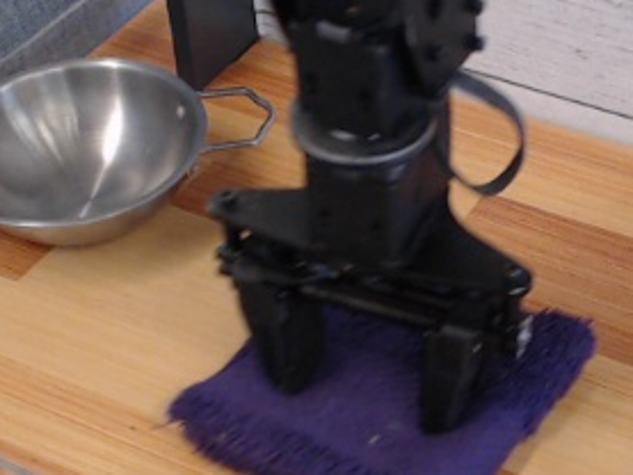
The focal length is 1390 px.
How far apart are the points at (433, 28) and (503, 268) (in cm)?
8.2
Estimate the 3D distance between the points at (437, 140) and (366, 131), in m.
0.041
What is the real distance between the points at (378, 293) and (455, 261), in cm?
3.0
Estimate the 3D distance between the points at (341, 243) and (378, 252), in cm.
1.1
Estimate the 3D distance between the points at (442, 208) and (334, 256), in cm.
3.8
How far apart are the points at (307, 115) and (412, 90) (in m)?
0.030
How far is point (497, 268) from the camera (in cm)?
40.7
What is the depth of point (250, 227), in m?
0.418
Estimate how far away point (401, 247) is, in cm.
40.0
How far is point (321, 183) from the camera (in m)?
0.390
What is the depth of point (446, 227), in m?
0.419
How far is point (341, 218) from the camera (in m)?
0.397
